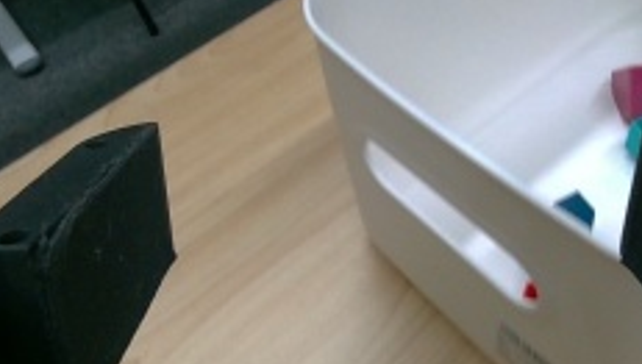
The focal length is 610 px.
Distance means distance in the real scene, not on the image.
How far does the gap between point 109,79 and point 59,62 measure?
18.8 cm

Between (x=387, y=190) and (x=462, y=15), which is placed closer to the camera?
(x=387, y=190)

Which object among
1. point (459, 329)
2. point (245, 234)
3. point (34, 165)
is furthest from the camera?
point (34, 165)

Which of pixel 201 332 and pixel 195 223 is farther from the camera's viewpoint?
pixel 195 223

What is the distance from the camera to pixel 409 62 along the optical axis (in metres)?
0.279

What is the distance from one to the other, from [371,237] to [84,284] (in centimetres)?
23.5

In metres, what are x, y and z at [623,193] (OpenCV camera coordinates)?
(0.162, 0.006, 0.312)

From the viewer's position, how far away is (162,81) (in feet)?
1.449

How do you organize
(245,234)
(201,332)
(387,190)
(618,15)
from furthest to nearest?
(618,15)
(245,234)
(201,332)
(387,190)

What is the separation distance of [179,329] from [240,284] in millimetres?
37

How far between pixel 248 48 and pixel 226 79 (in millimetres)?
34

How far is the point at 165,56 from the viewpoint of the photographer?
1.605m

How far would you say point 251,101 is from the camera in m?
0.411

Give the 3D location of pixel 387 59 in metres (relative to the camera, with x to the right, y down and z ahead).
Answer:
(0.030, -0.055, 0.269)

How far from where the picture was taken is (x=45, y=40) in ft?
5.737

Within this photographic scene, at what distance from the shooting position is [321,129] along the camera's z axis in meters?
0.384

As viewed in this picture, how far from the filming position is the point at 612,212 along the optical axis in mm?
306

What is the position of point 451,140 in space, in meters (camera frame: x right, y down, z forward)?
(0.036, -0.011, 0.162)

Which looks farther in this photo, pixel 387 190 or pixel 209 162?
pixel 209 162

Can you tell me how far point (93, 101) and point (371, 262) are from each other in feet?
4.533

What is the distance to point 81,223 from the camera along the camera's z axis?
2.99 inches

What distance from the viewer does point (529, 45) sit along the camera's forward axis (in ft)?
1.104

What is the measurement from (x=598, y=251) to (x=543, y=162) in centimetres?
20.6
